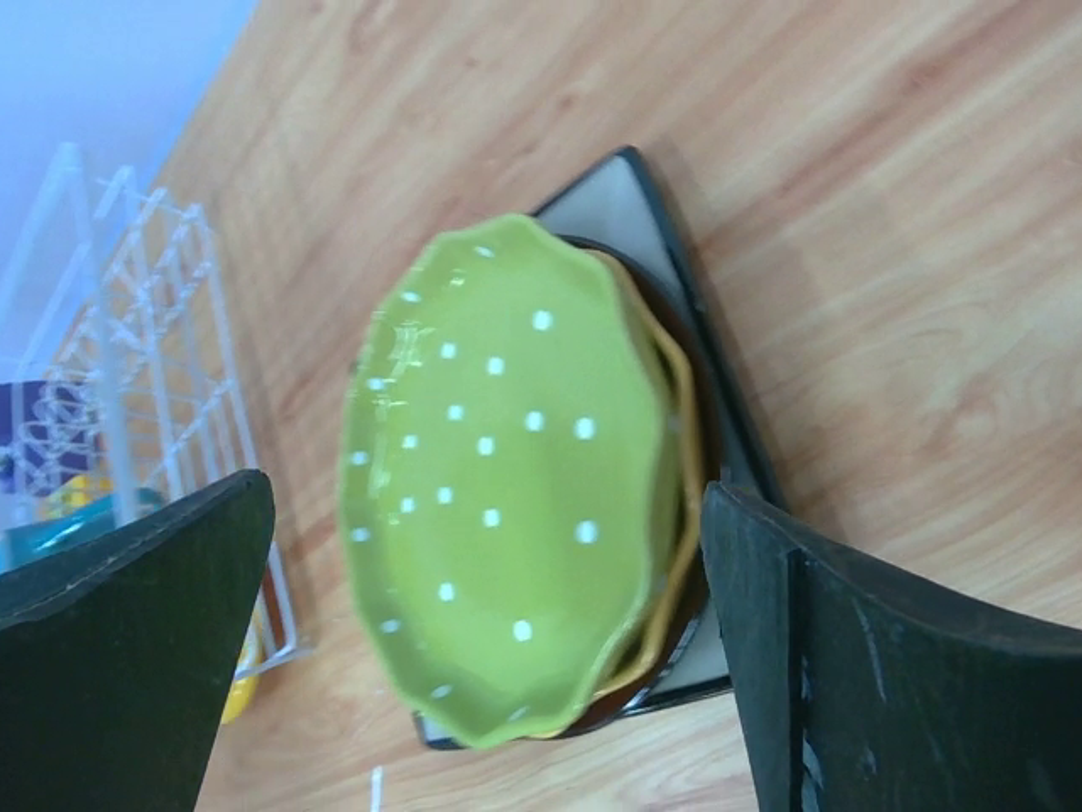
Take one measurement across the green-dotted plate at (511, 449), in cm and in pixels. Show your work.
Real size: about 18.3 cm
Opposite edges: (475, 228), (538, 733)
Size in the image = sqrt((538 - 475)^2 + (733 - 228)^2) = 509 px
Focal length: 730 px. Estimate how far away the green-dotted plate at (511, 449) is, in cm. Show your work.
Distance = focal length * real size / size in the image = 730 * 18.3 / 509 = 26.2 cm
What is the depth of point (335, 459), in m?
0.456
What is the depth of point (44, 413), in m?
0.727
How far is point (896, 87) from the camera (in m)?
0.248
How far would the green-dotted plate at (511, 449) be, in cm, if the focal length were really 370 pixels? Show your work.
Distance = focal length * real size / size in the image = 370 * 18.3 / 509 = 13.3 cm
